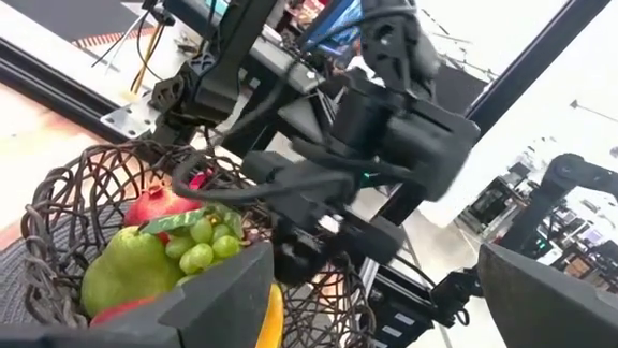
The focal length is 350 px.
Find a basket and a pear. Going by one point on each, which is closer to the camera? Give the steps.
Basket: pixel (89, 214), depth ≈ 35.3 cm
Pear: pixel (132, 274), depth ≈ 27.1 cm
Depths: 27.1 < 35.3
Closer to the camera: pear
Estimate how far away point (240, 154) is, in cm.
96.3
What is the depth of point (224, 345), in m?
0.073
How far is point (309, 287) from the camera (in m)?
0.477
